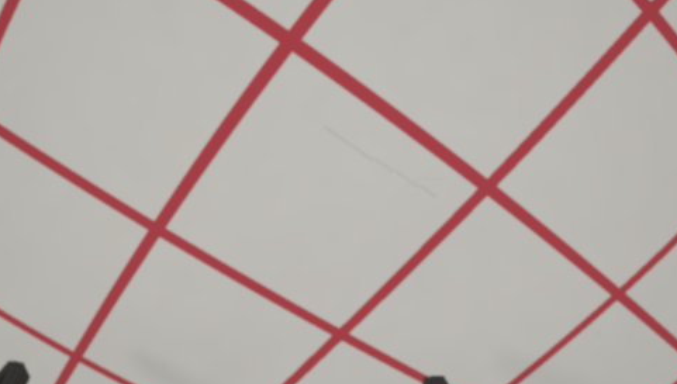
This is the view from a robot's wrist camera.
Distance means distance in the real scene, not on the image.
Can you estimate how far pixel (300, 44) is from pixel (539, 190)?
The 3D distance between pixel (539, 190) and pixel (300, 44) comes to 2.2 inches.
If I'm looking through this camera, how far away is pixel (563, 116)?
The depth at pixel (563, 116) is 4.2 inches.
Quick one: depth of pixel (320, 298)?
Along the camera's viewing axis, pixel (320, 298) is 5.0 inches out.
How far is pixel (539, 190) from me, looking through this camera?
Looking through the camera, pixel (539, 190) is about 4.6 inches away.
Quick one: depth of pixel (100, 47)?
The photo places pixel (100, 47) at a depth of 3.9 inches.
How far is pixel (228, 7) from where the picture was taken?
From the viewpoint of this photo, pixel (228, 7) is 3.8 inches away.
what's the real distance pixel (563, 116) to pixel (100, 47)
Going straight from pixel (563, 116) to pixel (100, 47) covers 3.5 inches.
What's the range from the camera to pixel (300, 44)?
Measured from the camera, pixel (300, 44) is 4.0 inches away.
